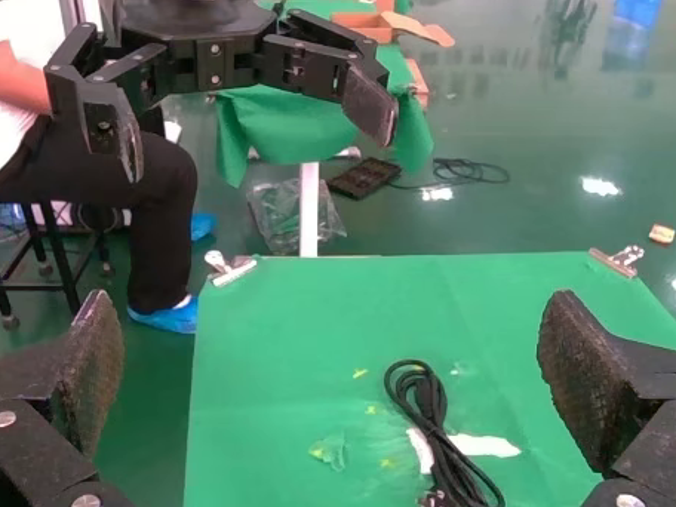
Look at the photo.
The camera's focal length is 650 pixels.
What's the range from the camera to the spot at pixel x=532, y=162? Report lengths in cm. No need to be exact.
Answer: The spot at pixel x=532, y=162 sits about 300 cm away.
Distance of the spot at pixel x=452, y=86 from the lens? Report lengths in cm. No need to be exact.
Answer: Looks like 376 cm.
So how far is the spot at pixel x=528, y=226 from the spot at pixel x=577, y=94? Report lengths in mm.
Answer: It's about 1479 mm.
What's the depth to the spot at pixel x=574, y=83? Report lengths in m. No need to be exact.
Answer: 3.83 m.
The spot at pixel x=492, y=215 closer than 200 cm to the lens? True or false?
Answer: false
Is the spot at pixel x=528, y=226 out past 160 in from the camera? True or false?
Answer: false
